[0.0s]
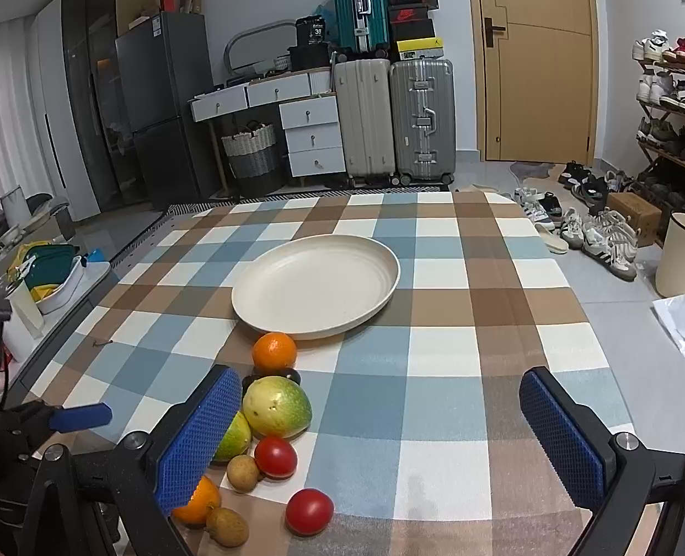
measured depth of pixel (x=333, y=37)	1854 millimetres
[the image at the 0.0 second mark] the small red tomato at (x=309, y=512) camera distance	174 millimetres
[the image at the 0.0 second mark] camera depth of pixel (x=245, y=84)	1909 millimetres
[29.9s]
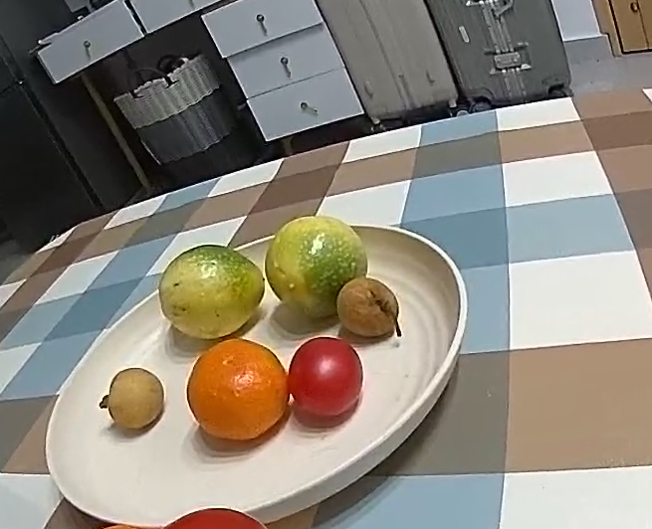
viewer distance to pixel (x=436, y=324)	260 millimetres
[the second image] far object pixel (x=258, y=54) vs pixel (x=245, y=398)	Pixel (x=258, y=54)
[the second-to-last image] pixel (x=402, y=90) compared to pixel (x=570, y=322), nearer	Pixel (x=570, y=322)
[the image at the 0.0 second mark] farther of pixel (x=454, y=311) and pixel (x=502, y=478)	Pixel (x=454, y=311)
